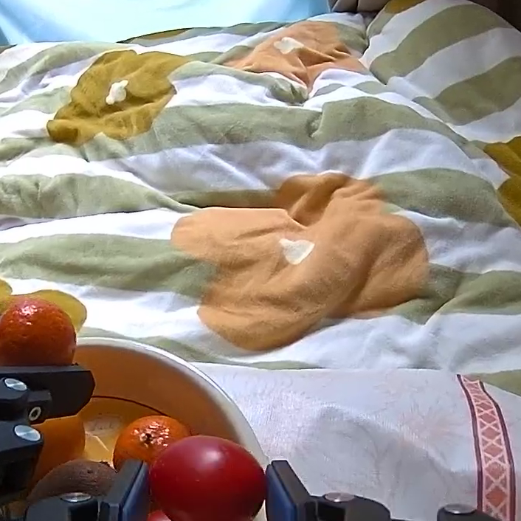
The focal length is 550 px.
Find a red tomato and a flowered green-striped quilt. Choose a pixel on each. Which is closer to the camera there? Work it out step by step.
Red tomato: at (209, 483), depth ≈ 13.2 cm
Flowered green-striped quilt: at (389, 190), depth ≈ 57.7 cm
Depths: 13.2 < 57.7
Answer: red tomato
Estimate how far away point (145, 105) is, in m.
0.78
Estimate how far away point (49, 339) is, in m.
0.18
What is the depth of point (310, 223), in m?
0.62
